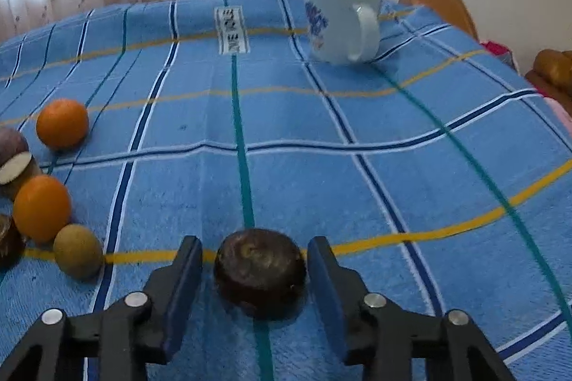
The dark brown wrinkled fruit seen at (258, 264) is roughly 0.036 m across.
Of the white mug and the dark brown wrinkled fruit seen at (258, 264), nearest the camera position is the dark brown wrinkled fruit.
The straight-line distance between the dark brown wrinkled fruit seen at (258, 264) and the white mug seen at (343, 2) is 0.263 m.
